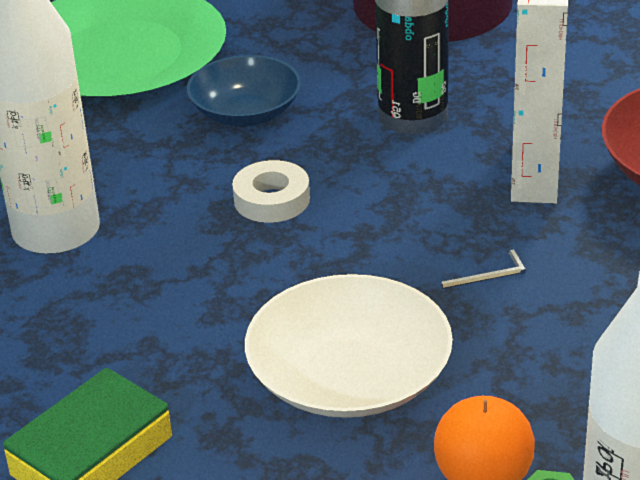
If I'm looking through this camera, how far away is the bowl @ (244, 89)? 1.56 meters
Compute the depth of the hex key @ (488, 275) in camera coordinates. 1.32 meters
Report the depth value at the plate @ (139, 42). 1.64 meters
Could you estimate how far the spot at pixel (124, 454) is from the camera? 1.15 meters
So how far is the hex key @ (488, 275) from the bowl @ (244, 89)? 0.36 meters
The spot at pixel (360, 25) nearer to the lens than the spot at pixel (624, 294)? no
